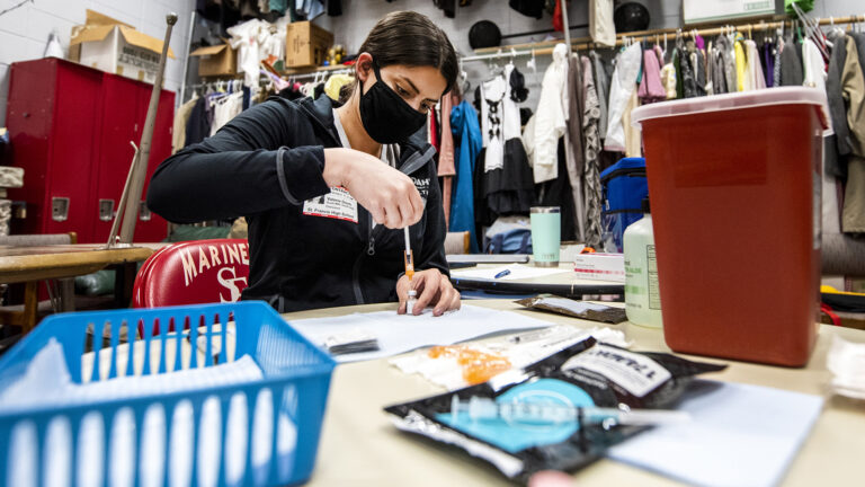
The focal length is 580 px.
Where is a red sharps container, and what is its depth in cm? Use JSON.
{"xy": [738, 220], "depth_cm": 53.7}
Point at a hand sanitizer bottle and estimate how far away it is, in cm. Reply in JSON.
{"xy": [642, 273], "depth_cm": 68.8}
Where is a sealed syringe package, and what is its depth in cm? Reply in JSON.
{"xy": [551, 392], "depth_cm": 42.7}
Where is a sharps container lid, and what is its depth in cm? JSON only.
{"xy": [734, 103], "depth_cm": 52.5}
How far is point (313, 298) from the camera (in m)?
1.078
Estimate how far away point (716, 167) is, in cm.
54.4
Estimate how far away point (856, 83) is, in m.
2.496
